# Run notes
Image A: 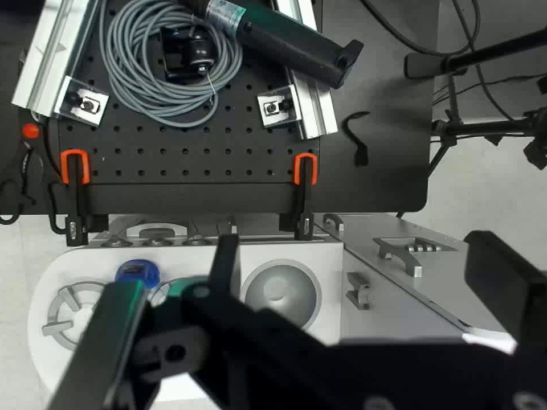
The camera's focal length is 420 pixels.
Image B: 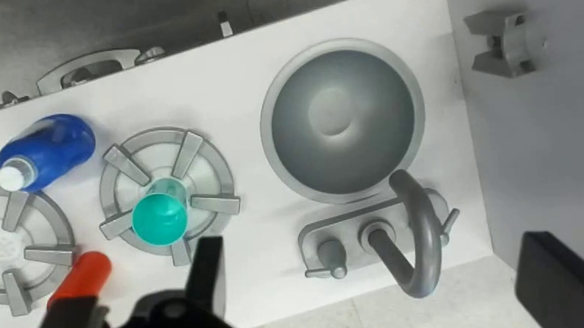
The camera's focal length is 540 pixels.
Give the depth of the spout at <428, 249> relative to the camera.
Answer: around 15.8 inches
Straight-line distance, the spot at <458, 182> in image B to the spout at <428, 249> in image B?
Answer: around 7.2 inches
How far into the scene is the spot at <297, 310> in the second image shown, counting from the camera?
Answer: around 22.7 inches
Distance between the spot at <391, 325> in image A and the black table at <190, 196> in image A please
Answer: around 14.9 inches
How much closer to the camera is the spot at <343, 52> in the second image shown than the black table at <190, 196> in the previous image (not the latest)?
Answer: 6.9 inches
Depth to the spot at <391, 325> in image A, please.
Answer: around 24.7 inches
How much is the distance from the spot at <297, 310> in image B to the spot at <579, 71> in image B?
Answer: around 14.2 inches
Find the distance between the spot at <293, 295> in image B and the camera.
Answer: around 22.6 inches
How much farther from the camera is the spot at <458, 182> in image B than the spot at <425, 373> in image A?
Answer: 18.8 inches
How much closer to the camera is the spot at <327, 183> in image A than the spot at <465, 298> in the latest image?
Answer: 14.0 inches
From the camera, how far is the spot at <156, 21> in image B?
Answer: around 39.2 inches
